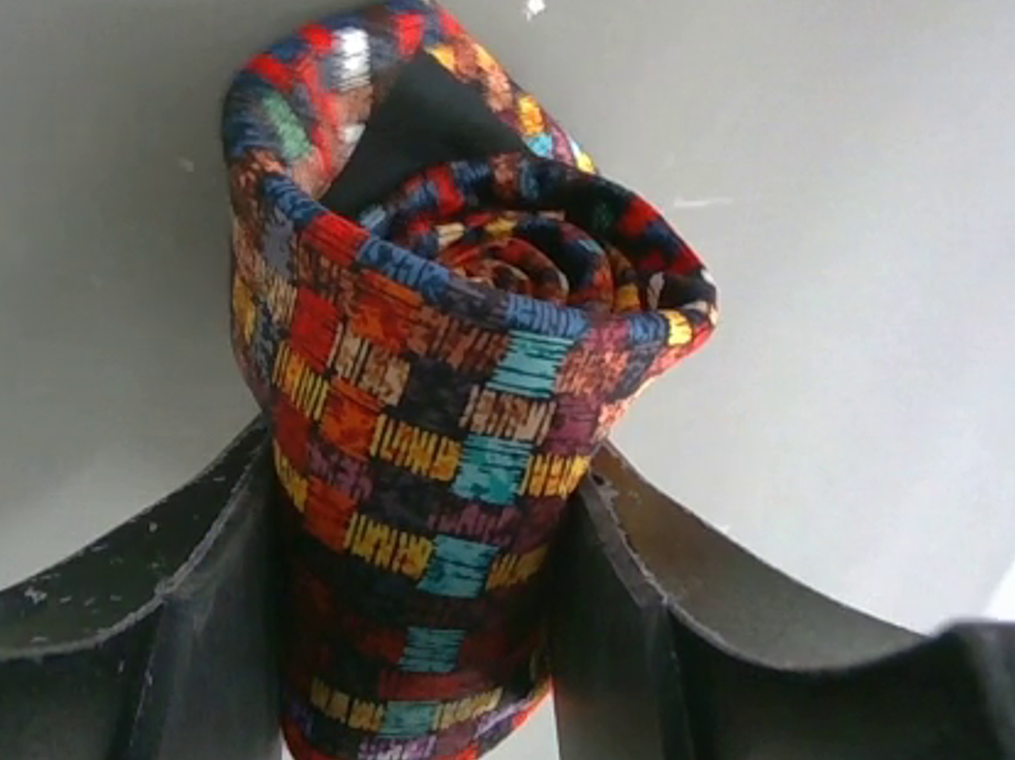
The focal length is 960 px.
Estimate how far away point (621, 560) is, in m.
0.09
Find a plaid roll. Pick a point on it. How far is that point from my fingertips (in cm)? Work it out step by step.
Where the fingertips would meet: at (424, 418), depth ≈ 14.9 cm
Plaid roll: at (444, 346), depth ≈ 9.0 cm
Ahead = object depth − fingertip depth = 9.0 − 14.9 = -5.9 cm
Right of the fingertips ≈ 0.3 cm
Down from the fingertips ≈ -1.5 cm
Distance = √(ahead² + right² + down²) = √((-5.9)² + 0.3² + (-1.5)²) = 6.1 cm
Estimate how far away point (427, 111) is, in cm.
15.3
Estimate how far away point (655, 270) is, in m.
0.13
